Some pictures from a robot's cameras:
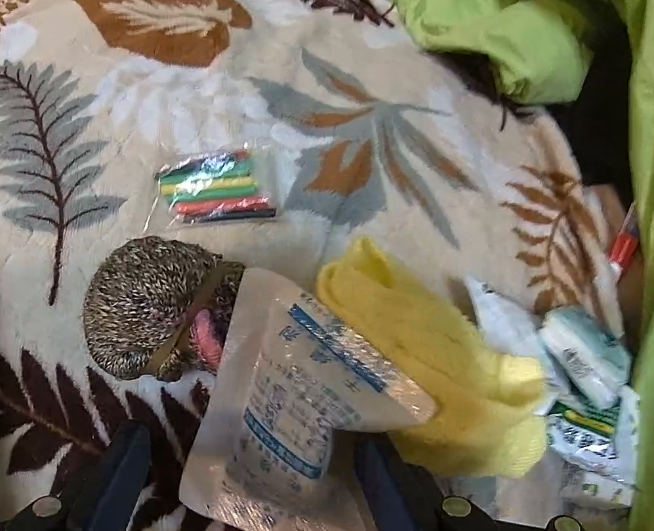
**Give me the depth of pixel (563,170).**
~273 millimetres

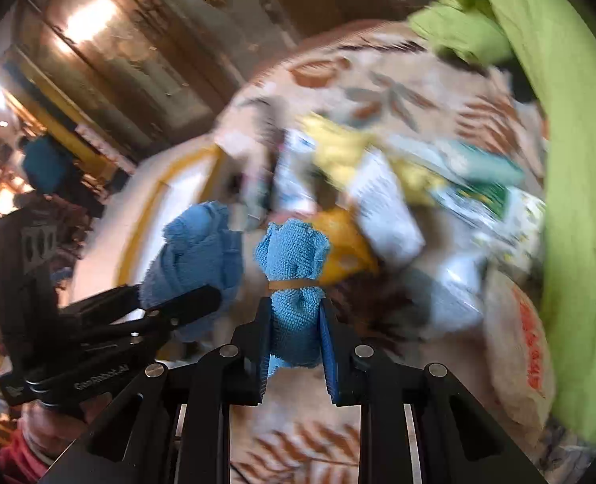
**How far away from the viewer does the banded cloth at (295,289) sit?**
~112 millimetres

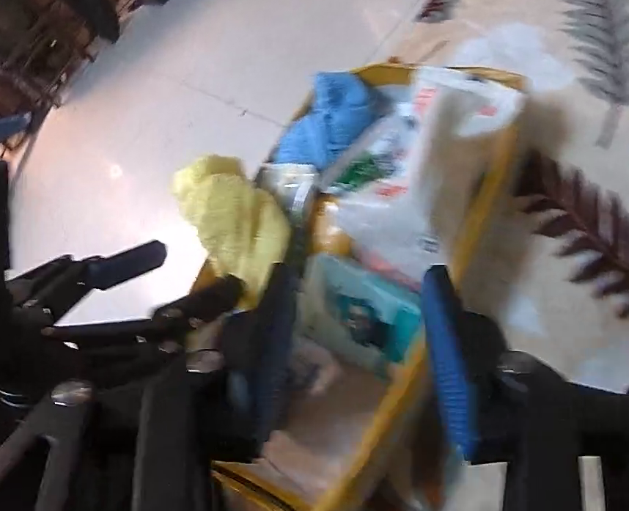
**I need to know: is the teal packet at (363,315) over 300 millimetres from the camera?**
no

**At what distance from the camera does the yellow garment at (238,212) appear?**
~293 millimetres

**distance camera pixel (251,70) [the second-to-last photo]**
~1043 millimetres

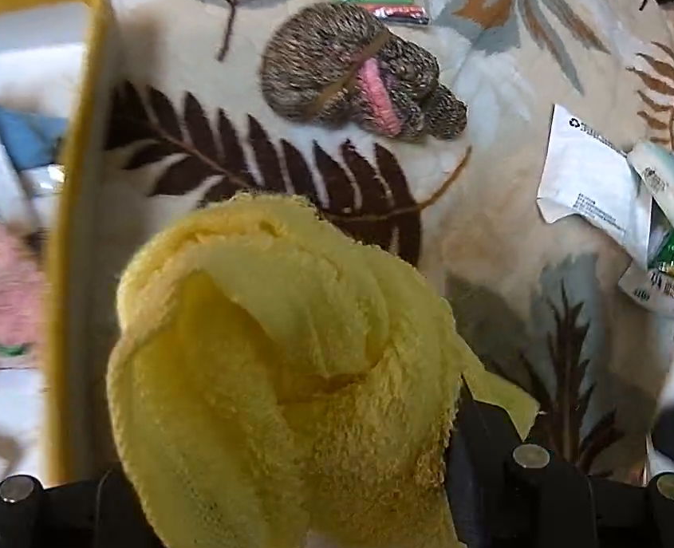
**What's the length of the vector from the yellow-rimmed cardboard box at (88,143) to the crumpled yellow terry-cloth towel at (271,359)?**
~130 millimetres

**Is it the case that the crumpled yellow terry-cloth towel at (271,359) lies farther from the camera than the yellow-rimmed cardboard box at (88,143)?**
no

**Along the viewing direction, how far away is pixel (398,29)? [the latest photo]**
~221 millimetres

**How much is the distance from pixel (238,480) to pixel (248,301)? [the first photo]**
~55 millimetres

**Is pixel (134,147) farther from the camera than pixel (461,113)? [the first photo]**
no

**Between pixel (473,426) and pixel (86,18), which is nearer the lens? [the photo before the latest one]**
pixel (473,426)

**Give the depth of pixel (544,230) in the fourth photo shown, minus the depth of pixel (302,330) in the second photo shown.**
115 millimetres

